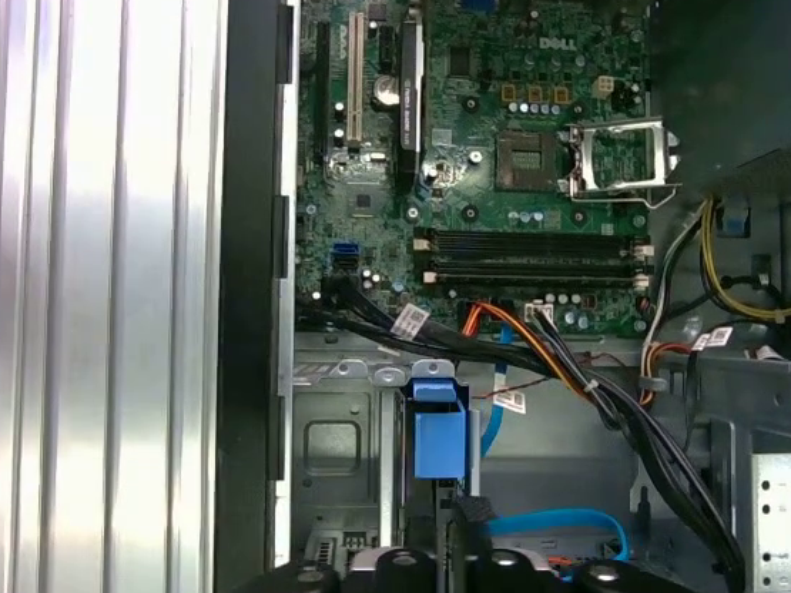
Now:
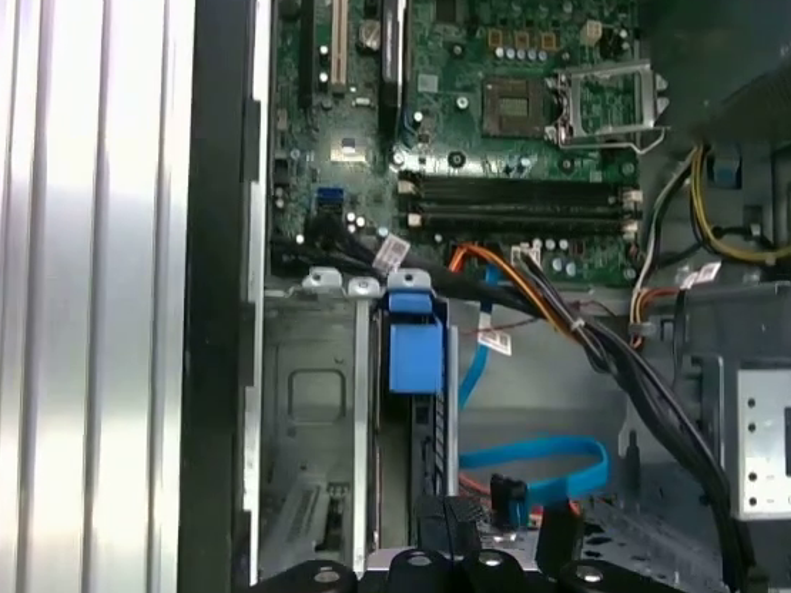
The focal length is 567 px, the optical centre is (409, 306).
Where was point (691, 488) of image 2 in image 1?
[702, 544]
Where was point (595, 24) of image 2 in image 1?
[606, 79]
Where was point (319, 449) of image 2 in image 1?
[335, 499]
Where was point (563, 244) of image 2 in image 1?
[575, 298]
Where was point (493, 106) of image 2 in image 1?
[507, 159]
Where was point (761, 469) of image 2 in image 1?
[775, 549]
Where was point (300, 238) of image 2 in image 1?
[316, 295]
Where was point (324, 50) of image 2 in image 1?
[339, 106]
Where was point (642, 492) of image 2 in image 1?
[651, 538]
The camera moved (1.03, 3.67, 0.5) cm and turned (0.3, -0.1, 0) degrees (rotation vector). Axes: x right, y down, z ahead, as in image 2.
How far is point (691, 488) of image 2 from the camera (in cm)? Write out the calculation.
Same point in image 1: (702, 544)
Lens distortion: small
Corrected for the turn = (702, 544) rotated by (-0.3, 0.1, 0) degrees = (704, 548)
Parallax in y = 548 - 488 = 60 px
Pixels from centre = 548 - 306 = 242 px
Depth = (focal length * move down - pixels from centre * move ahead) / parallax = (567 * 3.67 - 242 * 0.5) / 60 = (2080.89 - 121) / 60 = 1959.89 / 60 = 32.7 cm
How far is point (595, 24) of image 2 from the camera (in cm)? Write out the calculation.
Same point in image 1: (606, 79)
Lens distortion: small
Corrected for the turn = (606, 79) rotated by (-0.3, 0.1, 0) degrees = (607, 82)
Parallax in y = 82 - 24 = 58 px
Pixels from centre = 82 - 306 = -224 px
Depth = (focal length * move down - pixels from centre * move ahead) / parallax = (567 * 3.67 - (-224) * 0.5) / 58 = (2080.89 - (-112)) / 58 = 2192.89 / 58 = 37.8 cm
